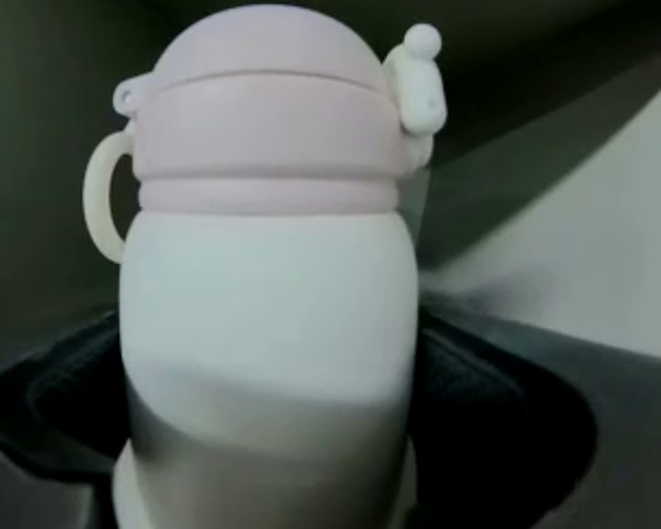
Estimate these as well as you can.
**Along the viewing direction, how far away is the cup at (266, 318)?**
5.7 centimeters

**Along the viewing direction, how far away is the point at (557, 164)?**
19.9 centimeters

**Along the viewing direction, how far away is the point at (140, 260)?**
6.0 centimeters

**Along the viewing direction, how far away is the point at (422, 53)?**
6.0 centimeters

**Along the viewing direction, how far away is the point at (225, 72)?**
4.8 centimeters

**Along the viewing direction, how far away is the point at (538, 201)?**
22.1 centimeters

